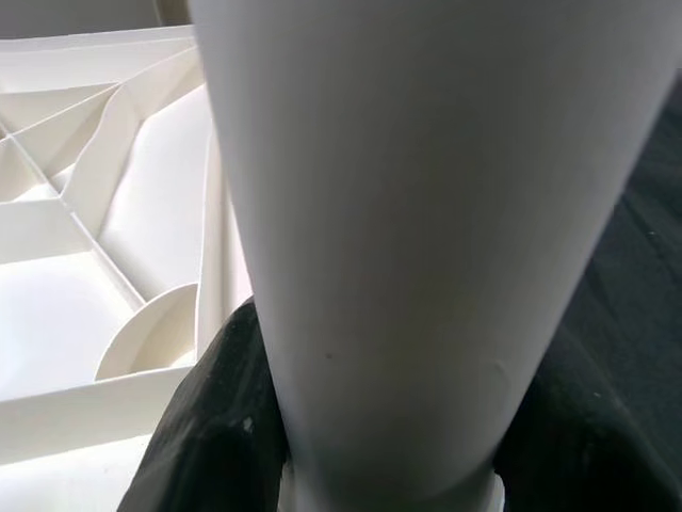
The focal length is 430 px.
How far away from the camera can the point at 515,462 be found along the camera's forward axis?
0.201 ft

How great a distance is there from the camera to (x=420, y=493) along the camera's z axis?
6.2 cm

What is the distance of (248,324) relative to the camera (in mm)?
66

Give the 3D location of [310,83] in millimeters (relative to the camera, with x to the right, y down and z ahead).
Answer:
(-3, -16, 42)

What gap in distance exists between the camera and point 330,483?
0.064 m

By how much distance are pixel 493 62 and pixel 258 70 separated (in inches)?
0.91

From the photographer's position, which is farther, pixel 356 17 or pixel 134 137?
pixel 134 137

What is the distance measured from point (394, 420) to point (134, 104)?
0.311 metres

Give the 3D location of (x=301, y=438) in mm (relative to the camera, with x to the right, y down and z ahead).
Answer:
(-6, 28, 63)

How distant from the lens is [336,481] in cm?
6.4

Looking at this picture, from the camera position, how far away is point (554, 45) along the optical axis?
3.8 centimetres

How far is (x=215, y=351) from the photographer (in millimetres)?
64

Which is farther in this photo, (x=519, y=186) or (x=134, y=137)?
(x=134, y=137)

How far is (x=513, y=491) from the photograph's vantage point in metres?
0.062

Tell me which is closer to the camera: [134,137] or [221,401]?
[221,401]

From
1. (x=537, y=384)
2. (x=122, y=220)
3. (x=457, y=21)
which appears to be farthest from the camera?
(x=122, y=220)

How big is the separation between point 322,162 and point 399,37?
0.014 meters

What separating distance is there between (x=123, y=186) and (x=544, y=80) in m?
0.240

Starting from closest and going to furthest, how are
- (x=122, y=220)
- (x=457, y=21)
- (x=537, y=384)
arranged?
(x=457, y=21), (x=537, y=384), (x=122, y=220)

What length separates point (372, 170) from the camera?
1.79 inches

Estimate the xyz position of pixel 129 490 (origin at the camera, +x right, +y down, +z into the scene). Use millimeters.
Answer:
(-28, 32, 57)

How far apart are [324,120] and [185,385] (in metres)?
0.042
